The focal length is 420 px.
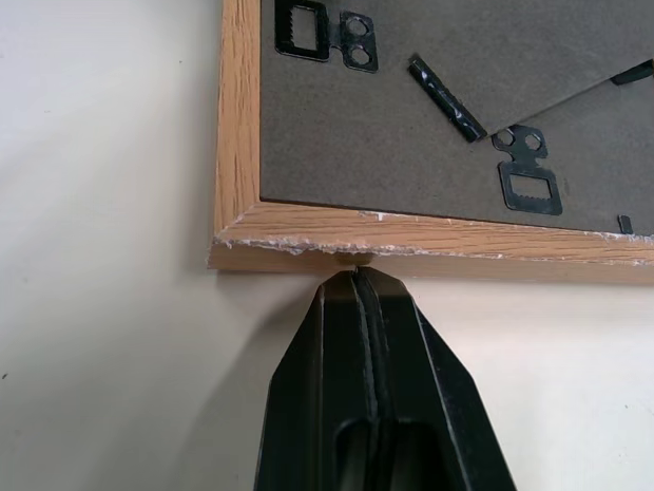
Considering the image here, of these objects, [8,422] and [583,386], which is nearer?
[8,422]

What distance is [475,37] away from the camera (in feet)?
0.40

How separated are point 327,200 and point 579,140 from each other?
88 millimetres

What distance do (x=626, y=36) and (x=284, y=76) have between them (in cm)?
13.8

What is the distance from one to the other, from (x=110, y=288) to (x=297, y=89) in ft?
0.20

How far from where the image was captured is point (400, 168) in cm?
9.6

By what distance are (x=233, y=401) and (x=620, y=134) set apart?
0.14 m

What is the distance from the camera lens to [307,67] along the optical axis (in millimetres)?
97

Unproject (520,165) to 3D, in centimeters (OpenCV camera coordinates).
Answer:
(5.2, -2.2, 11.1)

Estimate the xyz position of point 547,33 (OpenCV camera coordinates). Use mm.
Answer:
(71, -68, 132)

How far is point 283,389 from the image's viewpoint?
0.207 ft

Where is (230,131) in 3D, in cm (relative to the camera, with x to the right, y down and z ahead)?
(-1.9, -2.2, 8.2)

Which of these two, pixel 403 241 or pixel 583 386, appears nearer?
pixel 403 241

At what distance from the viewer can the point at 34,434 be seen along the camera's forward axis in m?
0.08

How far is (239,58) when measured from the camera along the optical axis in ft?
0.29

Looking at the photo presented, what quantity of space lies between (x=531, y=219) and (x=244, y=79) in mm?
76

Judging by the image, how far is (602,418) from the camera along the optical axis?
4.59 inches

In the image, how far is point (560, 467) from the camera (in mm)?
106

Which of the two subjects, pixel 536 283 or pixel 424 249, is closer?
pixel 424 249

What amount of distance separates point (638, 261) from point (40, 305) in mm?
146

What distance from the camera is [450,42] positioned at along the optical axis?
4.61 inches
